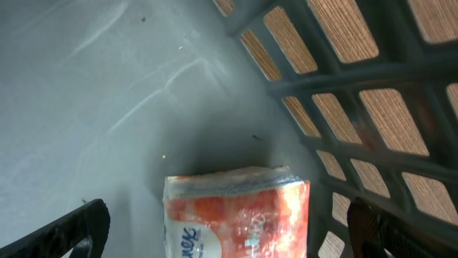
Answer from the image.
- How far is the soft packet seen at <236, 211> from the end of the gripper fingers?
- 7 mm
